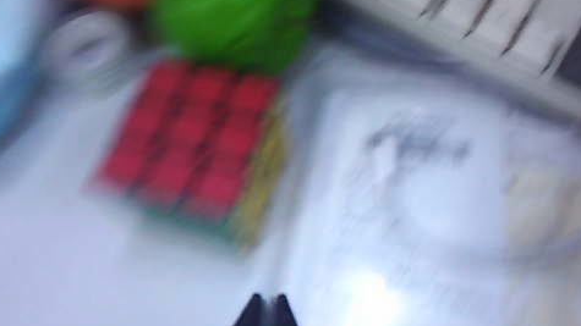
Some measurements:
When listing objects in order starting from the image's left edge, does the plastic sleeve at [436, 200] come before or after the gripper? after
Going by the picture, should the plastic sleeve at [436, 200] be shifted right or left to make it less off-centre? left
